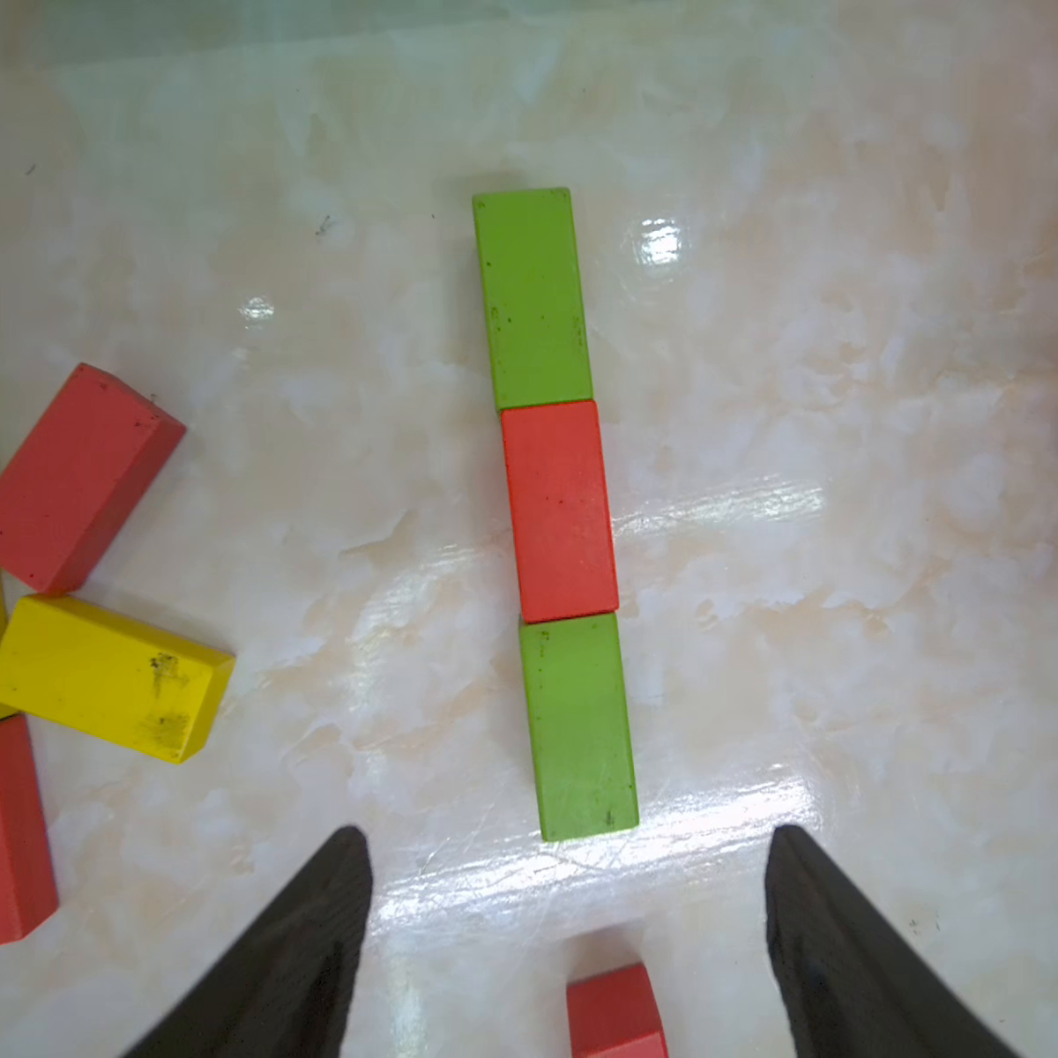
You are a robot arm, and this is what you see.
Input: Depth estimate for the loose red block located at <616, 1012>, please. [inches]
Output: 7.3 in
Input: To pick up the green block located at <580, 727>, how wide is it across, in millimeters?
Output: 29 mm
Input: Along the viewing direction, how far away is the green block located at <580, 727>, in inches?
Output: 6.9 in
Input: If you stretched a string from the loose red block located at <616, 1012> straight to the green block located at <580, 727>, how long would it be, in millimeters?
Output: 88 mm
